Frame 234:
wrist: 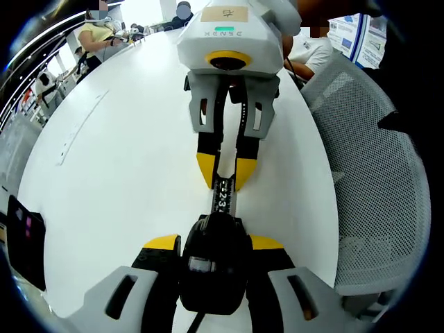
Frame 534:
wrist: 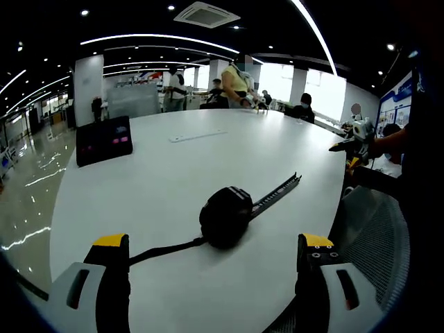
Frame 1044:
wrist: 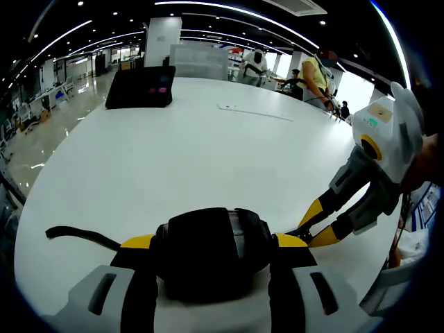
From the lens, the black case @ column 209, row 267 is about 2.6 inches away.
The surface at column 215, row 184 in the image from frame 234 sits 7.2 inches from the camera.
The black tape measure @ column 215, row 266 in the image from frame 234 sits 2.7 inches from the camera.
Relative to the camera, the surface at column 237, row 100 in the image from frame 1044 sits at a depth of 22.1 inches.
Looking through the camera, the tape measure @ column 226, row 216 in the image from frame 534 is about 7.4 inches away.
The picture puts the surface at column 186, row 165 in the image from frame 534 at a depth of 16.8 inches.
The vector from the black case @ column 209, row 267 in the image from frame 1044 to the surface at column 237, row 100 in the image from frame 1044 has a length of 23.9 inches.
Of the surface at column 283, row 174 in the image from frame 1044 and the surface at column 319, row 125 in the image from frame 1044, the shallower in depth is the surface at column 283, row 174 in the image from frame 1044.
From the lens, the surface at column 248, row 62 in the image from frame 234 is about 2.8 inches away.
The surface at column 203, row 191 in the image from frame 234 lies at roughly 7.4 inches from the camera.
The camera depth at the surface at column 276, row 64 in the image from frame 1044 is 194.7 inches.
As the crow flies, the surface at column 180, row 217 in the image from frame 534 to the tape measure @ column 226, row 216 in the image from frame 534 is 4.6 inches.
